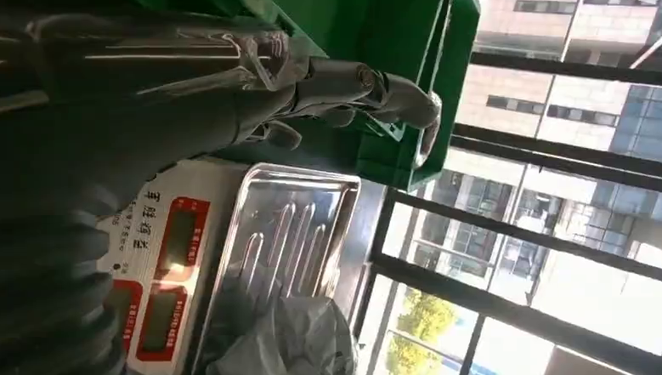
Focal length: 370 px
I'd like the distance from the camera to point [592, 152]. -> ~241 cm
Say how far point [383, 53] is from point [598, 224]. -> ~247 cm
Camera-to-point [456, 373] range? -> ~264 cm
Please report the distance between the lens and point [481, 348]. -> ~255 cm
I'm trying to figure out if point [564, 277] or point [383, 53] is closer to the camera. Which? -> point [383, 53]
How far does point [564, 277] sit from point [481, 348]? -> ~73 cm
